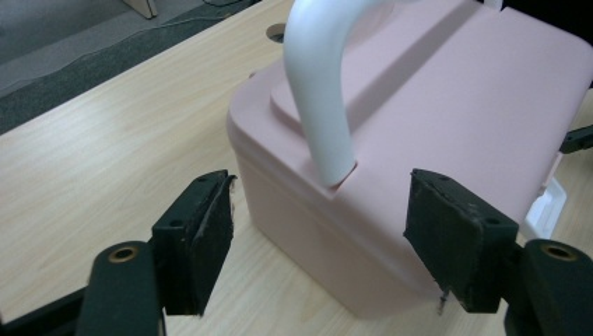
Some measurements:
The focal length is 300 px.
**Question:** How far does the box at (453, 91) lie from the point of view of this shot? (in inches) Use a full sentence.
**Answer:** The distance from the camera to the box at (453, 91) is 6.9 in.

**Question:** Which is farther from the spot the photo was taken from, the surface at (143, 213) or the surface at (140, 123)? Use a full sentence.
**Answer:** When the surface at (143, 213) and the surface at (140, 123) are compared by camera distance, the farther is the surface at (140, 123).

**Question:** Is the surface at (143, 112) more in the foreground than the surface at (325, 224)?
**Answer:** No

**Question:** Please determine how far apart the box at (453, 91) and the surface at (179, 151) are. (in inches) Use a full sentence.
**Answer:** The distance separating the box at (453, 91) and the surface at (179, 151) is roughly 10.3 in.

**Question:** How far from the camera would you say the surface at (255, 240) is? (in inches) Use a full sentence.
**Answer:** Along the camera's viewing axis, the surface at (255, 240) is 10.8 in out.

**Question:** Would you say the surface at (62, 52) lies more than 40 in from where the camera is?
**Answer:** Yes

